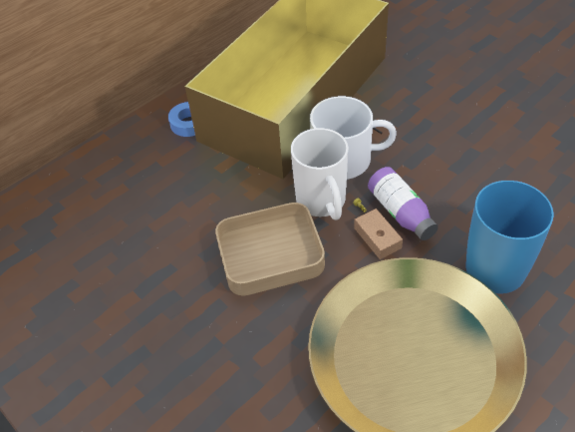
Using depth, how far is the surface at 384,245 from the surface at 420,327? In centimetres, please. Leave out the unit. 12.4
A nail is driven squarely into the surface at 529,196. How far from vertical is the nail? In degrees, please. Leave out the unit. 90
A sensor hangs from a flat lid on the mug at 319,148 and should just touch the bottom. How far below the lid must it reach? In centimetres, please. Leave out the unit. 10.0
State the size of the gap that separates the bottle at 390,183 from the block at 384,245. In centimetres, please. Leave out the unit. 1.4
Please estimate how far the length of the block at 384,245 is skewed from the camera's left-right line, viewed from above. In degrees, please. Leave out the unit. 61
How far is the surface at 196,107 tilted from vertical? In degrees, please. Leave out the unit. 0
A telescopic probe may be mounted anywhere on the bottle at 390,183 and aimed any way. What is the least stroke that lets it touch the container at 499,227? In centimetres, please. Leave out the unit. 4.9
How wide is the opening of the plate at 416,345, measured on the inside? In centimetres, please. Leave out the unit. 25.3
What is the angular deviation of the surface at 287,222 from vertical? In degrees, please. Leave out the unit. 89
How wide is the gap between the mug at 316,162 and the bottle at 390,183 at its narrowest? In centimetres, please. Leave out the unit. 3.2
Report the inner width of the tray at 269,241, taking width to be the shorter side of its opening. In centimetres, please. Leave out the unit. 10.8
